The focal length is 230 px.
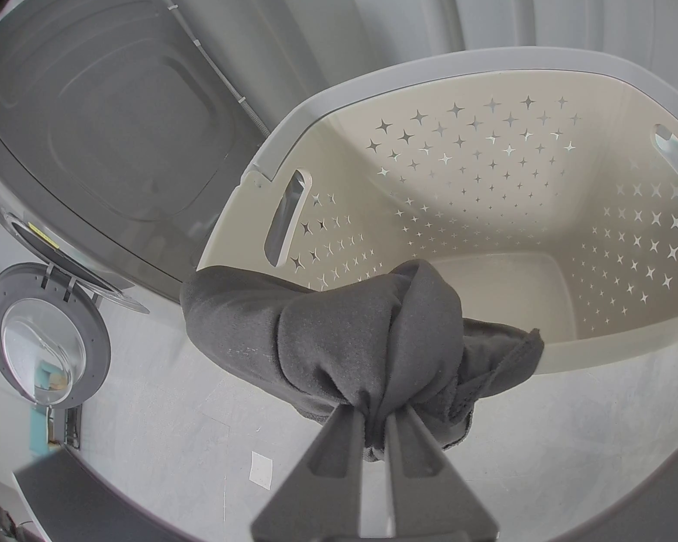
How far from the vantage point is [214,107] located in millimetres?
336

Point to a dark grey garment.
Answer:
(359, 339)

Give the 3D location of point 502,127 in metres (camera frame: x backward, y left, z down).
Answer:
(-0.179, -0.174, -0.160)

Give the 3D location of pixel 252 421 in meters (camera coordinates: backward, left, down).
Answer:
(-0.465, 0.217, 0.356)

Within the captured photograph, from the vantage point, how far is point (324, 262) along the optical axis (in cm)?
24.8

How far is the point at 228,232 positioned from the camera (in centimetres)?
15.3

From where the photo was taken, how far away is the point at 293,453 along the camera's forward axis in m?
0.385

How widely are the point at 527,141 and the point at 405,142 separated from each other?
14.7 cm

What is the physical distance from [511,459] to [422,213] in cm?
41.5

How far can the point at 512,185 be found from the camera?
0.234 metres

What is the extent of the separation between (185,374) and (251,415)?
37.7 centimetres

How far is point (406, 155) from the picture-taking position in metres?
0.243

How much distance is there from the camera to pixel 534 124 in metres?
0.161

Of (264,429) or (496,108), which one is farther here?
(264,429)

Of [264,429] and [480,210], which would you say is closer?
[480,210]

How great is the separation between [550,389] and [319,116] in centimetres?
50.5

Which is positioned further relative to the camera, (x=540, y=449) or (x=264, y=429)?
(x=264, y=429)

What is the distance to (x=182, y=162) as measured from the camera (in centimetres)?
29.2
